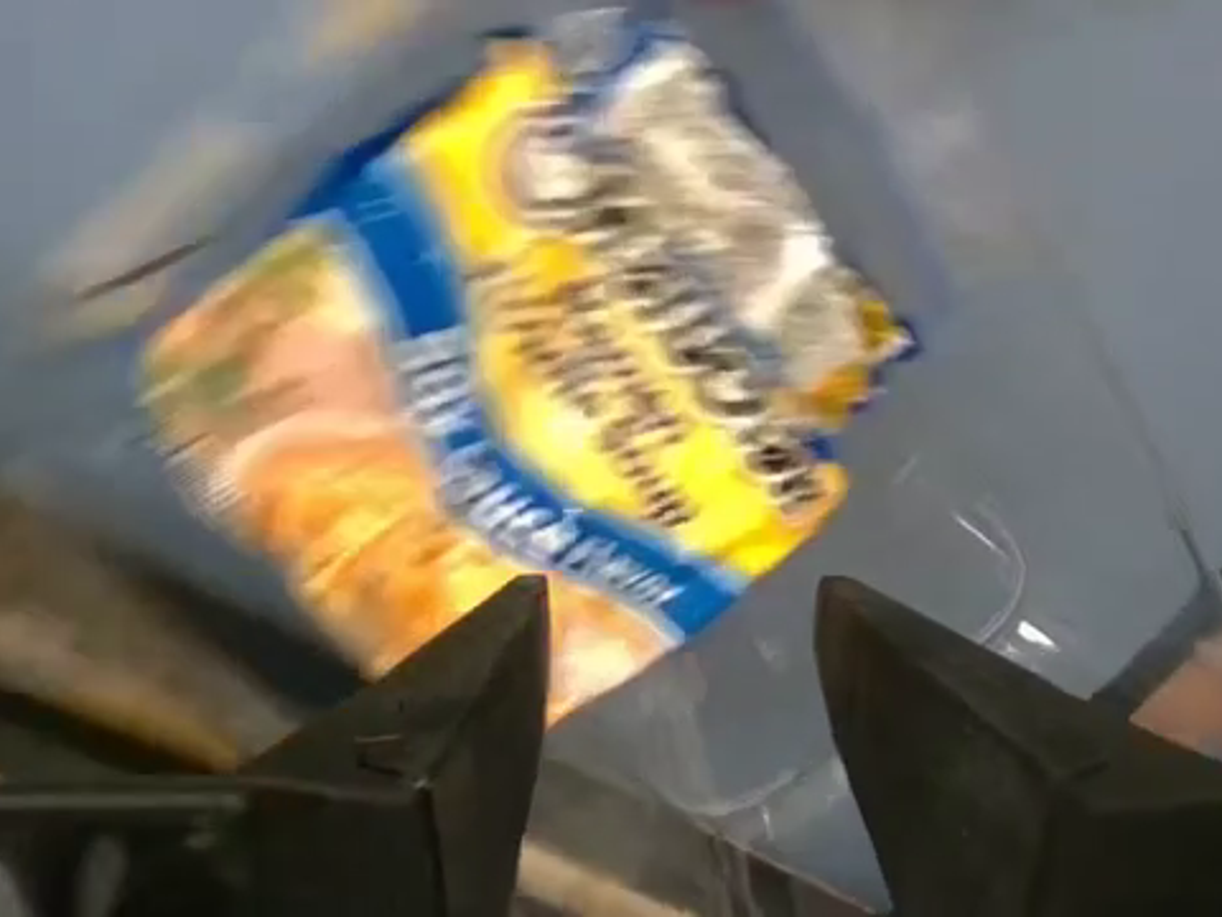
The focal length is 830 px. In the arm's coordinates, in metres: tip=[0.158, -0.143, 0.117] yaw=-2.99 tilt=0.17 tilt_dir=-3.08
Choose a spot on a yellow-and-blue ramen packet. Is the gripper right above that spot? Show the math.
Yellow-and-blue ramen packet: at (528, 406)
Where the gripper would land: (613, 462)
Gap right in the picture ≈ -0.015 m
Gap up in the picture ≈ 0.011 m
Picture right, in the arm's axes = (cos(yaw), sin(yaw)) = (cos(-2.99), sin(-2.99)) = (-0.989, -0.151)
Picture up, in the arm's axes = (-sin(yaw), cos(yaw)) = (0.151, -0.989)
Move = gap right * picture right + gap up * picture up = -0.015 * (-0.989, -0.151) + 0.011 * (0.151, -0.989) = (0.016, -0.009) m
Goal = tip + move = (0.158, -0.143) + (0.016, -0.009) = (0.174, -0.152) m
Distance to move = sqrt(0.016^2 + (-0.009)^2) = 0.018 m
Lined up (within 0.02 m)? 0.018 < 0.02, so yes
